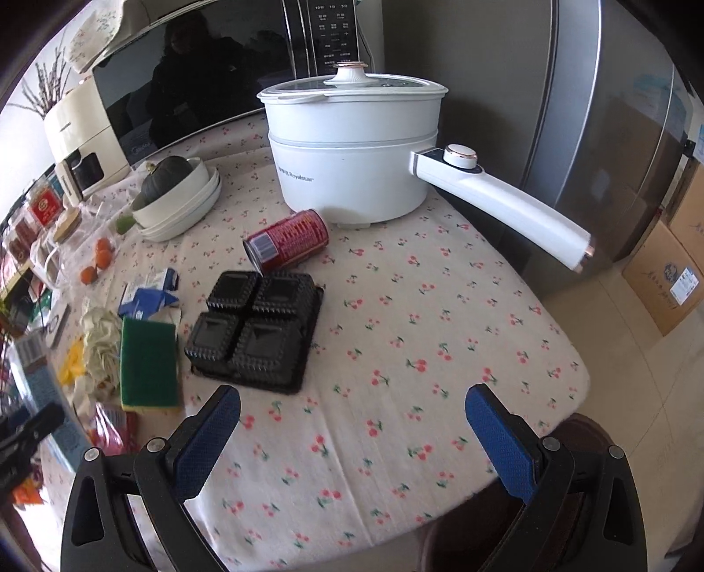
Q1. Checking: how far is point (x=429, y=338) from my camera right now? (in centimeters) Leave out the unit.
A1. 23.9

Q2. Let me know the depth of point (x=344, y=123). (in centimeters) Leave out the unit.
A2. 21.6

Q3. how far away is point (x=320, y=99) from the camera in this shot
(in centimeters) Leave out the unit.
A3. 18.9

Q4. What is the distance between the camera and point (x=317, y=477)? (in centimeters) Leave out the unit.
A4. 17.2

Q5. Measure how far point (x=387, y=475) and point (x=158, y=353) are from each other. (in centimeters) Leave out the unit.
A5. 22.3

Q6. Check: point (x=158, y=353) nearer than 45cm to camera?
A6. Yes.

